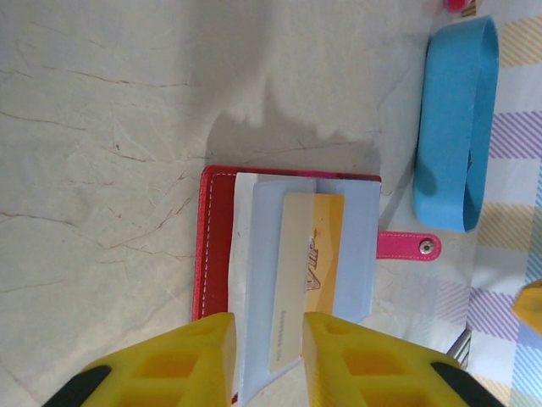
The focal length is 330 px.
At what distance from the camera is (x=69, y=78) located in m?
0.090

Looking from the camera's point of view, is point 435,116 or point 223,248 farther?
point 435,116

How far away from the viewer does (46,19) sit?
0.084m

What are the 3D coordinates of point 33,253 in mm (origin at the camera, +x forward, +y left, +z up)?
(88, 62, -13)

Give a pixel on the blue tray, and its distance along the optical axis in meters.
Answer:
[457,127], 0.272 meters

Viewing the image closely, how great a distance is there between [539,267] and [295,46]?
0.696m

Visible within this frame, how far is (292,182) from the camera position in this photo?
0.150 meters

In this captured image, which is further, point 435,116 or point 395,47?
point 435,116

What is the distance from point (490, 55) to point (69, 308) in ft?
1.332

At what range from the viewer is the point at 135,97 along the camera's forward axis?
104mm

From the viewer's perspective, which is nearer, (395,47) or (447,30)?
(395,47)

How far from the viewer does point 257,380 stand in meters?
0.145

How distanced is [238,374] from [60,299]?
0.075 meters

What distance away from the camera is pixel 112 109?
0.099 metres

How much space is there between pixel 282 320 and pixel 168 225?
0.241ft

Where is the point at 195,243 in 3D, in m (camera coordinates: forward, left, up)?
(0.128, 0.027, -0.015)

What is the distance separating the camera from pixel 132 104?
0.339ft

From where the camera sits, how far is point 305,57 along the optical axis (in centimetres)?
16.7
